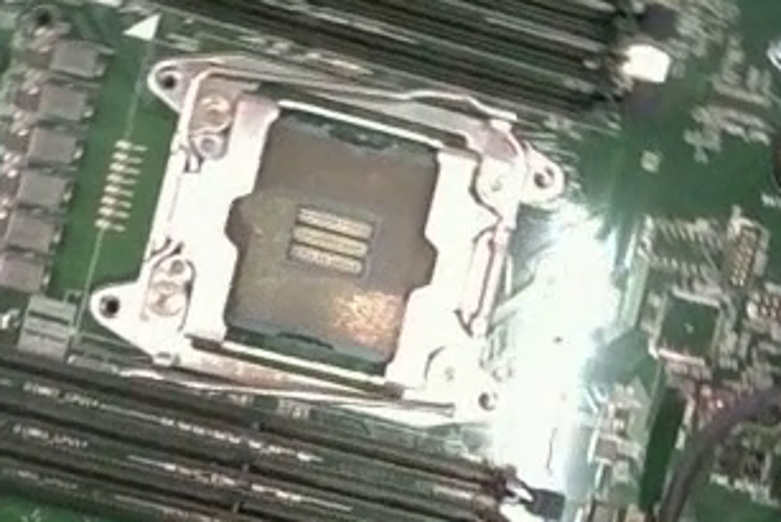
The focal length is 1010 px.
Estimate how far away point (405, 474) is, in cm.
24.5
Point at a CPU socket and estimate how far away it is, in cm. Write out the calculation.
Pixel: (334, 220)
Edge pixels: (160, 195), (501, 280)
Size in the image = sqrt((501 - 160)^2 + (280 - 195)^2) = 351 px
Real size ≈ 8.5 cm
Distance from the camera = focal length * real size / size in the image = 1010 * 8.5 / 351 = 24.5 cm
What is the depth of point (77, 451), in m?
0.242
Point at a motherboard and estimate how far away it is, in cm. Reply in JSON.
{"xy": [217, 207], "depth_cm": 23.6}
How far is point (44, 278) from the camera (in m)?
0.236
